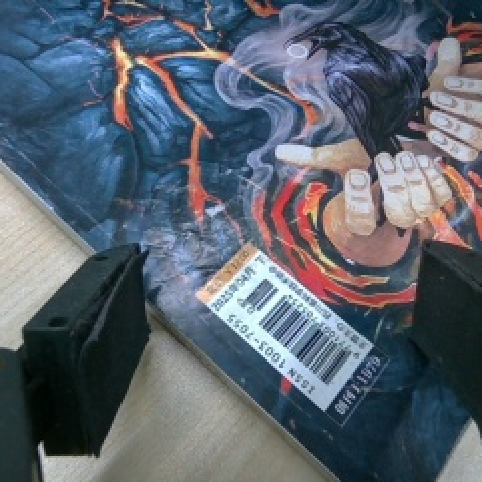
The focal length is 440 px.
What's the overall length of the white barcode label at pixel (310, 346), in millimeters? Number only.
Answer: 40
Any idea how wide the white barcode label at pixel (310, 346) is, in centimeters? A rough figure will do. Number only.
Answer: 2
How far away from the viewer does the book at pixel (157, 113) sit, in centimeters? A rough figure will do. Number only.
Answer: 13
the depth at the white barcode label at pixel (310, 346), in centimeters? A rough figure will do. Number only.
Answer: 9
